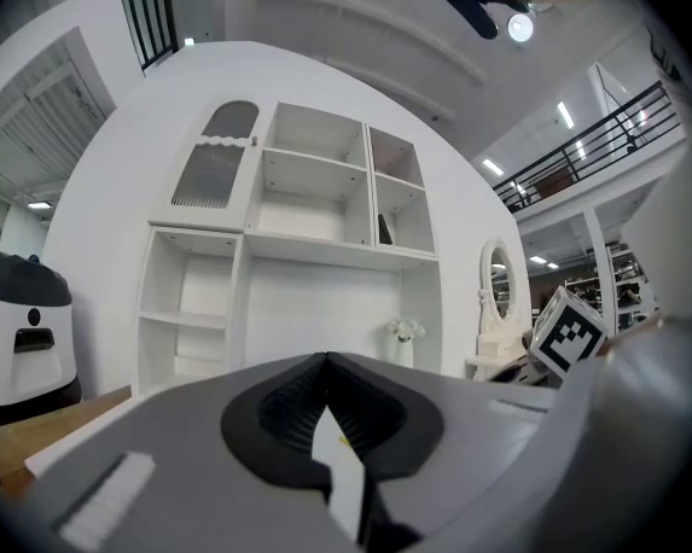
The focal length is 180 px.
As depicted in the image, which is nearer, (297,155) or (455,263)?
(297,155)

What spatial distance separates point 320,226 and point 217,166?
0.47 meters

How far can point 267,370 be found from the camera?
8.4 centimetres

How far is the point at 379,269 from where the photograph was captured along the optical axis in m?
0.86

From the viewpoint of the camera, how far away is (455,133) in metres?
3.85

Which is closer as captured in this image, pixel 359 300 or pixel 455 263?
pixel 359 300

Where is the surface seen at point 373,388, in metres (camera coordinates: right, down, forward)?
(0.013, 0.049, 0.074)

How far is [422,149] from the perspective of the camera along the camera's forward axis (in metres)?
1.23

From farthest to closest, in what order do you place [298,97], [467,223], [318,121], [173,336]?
[467,223] → [298,97] → [318,121] → [173,336]

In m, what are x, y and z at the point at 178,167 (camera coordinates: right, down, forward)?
(-0.513, -0.336, 0.366)

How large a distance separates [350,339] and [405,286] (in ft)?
1.15

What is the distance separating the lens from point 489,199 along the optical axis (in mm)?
1537

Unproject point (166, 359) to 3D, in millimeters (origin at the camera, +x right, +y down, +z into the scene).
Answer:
(-591, 295, 416)

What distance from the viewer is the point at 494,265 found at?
1355 millimetres

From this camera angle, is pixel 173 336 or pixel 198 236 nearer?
pixel 198 236

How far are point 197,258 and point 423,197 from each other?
3.210 ft

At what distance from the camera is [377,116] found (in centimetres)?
112.3

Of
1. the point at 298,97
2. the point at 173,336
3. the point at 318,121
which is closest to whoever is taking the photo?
the point at 173,336

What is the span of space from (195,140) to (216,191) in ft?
0.84

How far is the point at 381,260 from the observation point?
0.69 meters

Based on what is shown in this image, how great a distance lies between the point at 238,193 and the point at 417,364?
0.90 meters

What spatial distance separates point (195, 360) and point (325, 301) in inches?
22.01

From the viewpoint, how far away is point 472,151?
383.3 centimetres
